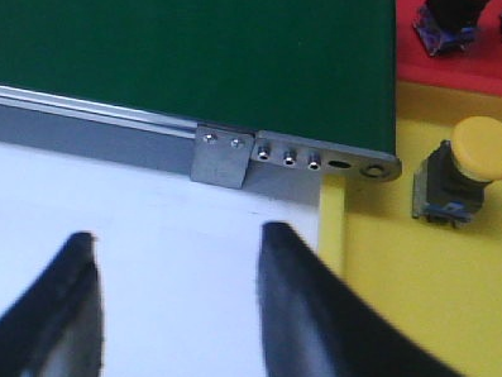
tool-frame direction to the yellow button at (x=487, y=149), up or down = down
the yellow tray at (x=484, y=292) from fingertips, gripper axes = right: 18 cm, down: 16 cm and forward: 21 cm
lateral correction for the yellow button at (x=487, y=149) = right
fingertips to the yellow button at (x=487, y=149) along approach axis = 21 cm
